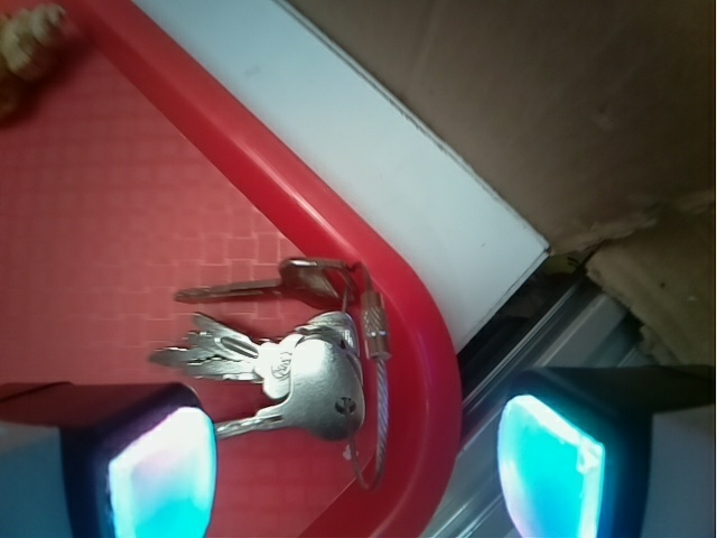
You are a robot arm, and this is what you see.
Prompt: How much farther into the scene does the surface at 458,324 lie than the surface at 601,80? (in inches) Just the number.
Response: 2.0

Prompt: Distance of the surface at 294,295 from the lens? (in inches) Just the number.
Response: 4.3

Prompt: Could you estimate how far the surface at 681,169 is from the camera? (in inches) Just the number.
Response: 2.6

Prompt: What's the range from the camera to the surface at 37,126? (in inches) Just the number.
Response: 4.7

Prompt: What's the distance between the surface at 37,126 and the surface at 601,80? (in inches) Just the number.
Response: 6.5

